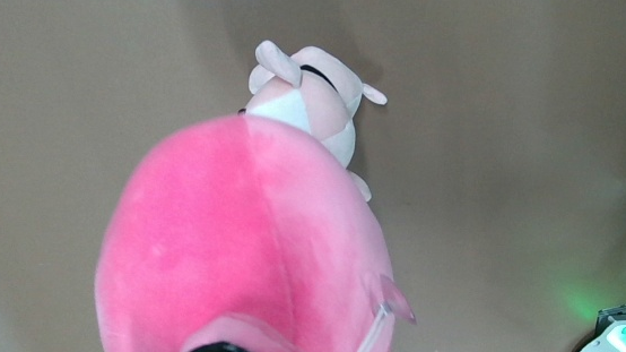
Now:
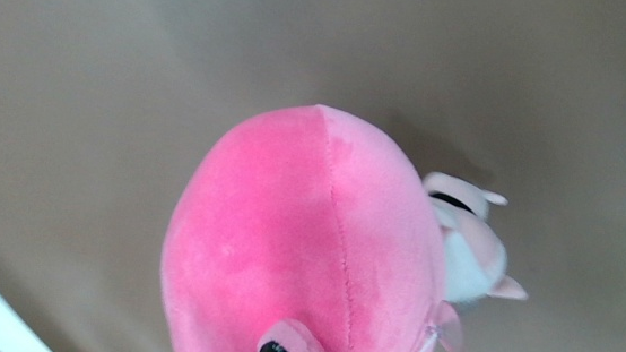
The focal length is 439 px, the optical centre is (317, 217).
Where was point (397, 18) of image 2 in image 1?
out of view
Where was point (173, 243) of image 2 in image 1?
moved
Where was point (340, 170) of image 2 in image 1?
moved
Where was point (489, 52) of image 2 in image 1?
out of view
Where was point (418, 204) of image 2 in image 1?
moved
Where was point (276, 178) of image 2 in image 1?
moved
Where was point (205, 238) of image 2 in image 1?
moved
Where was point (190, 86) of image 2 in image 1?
out of view
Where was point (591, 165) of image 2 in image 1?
[493, 92]
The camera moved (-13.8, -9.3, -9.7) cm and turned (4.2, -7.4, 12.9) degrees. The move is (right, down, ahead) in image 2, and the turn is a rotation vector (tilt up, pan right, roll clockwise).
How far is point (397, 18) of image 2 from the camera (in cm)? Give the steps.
Match in image 1: out of view, so can't triangulate
Estimated depth ≈ 51.1 cm
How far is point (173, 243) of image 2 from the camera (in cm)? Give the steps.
Match in image 1: it moved, so can't triangulate
Estimated depth ≈ 17.0 cm
